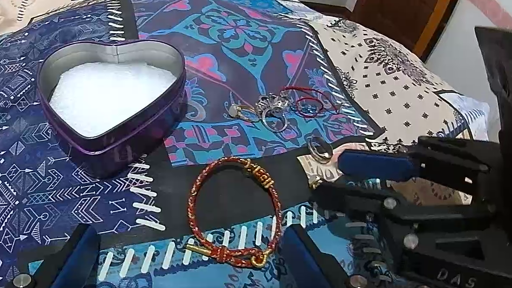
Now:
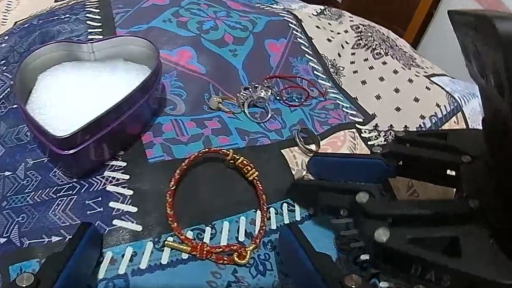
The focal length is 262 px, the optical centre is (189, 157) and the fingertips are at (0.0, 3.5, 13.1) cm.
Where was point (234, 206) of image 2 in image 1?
[251, 212]
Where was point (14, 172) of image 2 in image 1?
[35, 170]
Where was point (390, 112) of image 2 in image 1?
[399, 126]
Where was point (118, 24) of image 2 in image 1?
[140, 28]
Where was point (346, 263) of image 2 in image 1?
[357, 267]
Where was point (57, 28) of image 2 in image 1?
[78, 28]
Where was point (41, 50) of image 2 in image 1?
[65, 49]
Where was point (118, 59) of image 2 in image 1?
[142, 62]
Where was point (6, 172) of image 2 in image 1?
[26, 169]
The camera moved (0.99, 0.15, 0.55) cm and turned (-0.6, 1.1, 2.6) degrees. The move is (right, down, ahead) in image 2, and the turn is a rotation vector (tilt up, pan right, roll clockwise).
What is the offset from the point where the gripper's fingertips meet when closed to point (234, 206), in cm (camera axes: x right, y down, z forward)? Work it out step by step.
Match in image 1: (251, 212)
Lens distortion: too large to triangulate
Estimated depth ≈ 13.9 cm
Right of the camera = (x − centre x) × depth ÷ focal length = (234 − 189) × 13.9 ÷ 262 = 2.4 cm
Down from the camera = (y − centre y) × depth ÷ focal length = (206 − 157) × 13.9 ÷ 262 = 2.6 cm
From the fingertips = (right, down, depth) − fingertips = (2.4, 2.6, 13.9) − (0.0, 3.5, 13.1) = (2.4, -0.9, 0.8) cm
If I closed now, would that point be between the fingertips? maybe
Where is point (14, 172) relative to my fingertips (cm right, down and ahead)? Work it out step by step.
Match in image 1: (35, 170)
Lens distortion: too large to triangulate
Estimated depth ≈ 13.7 cm
Right of the camera ≈ -11.0 cm
Down from the camera ≈ 1.0 cm
From the fingertips = (right, down, depth) − fingertips = (-11.0, 1.0, 13.7) − (0.0, 3.5, 13.1) = (-11.0, -2.5, 0.6) cm
If I closed now, would that point be between the fingertips? no
